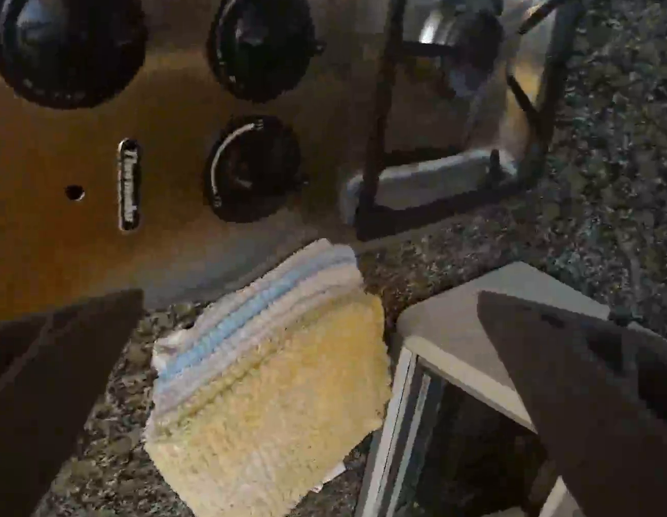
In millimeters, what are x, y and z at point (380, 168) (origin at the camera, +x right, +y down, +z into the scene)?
(33, -61, 345)

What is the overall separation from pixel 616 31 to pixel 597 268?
0.243 meters

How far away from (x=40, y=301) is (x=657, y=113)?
20.46 inches

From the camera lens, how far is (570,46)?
0.422 m

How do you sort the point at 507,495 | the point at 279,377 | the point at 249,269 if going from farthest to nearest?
the point at 507,495 > the point at 249,269 > the point at 279,377

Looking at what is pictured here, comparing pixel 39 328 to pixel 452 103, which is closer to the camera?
pixel 39 328

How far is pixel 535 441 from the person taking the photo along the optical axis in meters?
0.386

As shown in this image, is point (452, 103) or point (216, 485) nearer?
point (216, 485)

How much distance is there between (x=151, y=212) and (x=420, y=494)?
0.387 meters

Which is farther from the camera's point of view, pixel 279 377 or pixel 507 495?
pixel 507 495

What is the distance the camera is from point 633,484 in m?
0.070

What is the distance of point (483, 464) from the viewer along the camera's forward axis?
0.430 metres

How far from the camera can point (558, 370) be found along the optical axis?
88 mm

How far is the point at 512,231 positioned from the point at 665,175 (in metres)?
0.166

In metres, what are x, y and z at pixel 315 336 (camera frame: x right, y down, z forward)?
(-0.010, 0.043, 0.281)

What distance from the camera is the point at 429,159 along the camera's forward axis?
0.376m

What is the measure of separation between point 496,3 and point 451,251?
236 mm

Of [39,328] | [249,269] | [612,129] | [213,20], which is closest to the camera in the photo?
[39,328]

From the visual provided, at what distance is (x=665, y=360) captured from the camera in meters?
0.076

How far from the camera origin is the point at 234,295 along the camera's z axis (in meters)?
0.329

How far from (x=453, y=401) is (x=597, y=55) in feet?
1.190

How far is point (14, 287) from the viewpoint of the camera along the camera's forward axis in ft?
0.782

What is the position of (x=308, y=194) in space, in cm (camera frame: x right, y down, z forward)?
(-1.6, -4.1, 33.1)
